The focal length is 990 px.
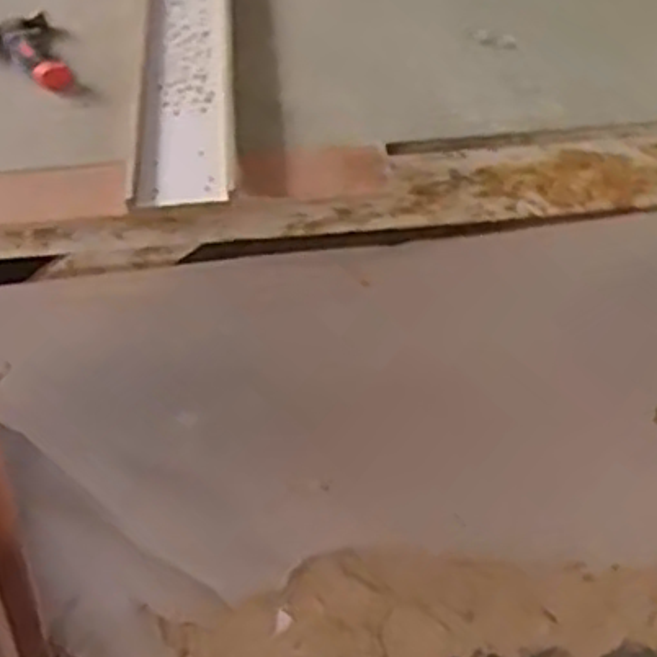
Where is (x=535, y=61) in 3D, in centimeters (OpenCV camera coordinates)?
(25.4, -32.8, 118.9)

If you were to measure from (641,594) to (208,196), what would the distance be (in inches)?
38.55

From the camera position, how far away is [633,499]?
1.508m

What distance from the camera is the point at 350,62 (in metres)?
1.176

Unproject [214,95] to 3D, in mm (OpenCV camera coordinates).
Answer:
(-128, -262, 1097)

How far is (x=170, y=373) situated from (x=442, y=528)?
0.492m

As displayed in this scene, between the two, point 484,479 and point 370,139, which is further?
point 484,479

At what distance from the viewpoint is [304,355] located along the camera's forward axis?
1.328 metres

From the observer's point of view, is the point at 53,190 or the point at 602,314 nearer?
the point at 53,190

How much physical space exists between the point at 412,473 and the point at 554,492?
0.227 meters

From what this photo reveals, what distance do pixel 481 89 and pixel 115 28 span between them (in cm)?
44.2

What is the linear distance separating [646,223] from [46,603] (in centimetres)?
99.7

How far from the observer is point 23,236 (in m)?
1.101

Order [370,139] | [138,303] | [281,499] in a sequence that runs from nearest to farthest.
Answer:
[370,139] < [138,303] < [281,499]

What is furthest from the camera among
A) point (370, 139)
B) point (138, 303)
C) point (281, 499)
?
point (281, 499)

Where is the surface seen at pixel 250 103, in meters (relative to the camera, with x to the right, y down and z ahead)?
(-0.089, -0.257, 1.112)

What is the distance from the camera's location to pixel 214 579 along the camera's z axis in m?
1.501

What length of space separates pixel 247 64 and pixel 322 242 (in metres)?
0.232

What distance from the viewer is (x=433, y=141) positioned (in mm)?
1077

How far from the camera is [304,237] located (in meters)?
1.190

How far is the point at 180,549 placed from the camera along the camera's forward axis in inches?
57.95

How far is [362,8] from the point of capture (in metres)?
1.238

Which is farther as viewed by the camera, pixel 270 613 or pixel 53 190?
pixel 270 613
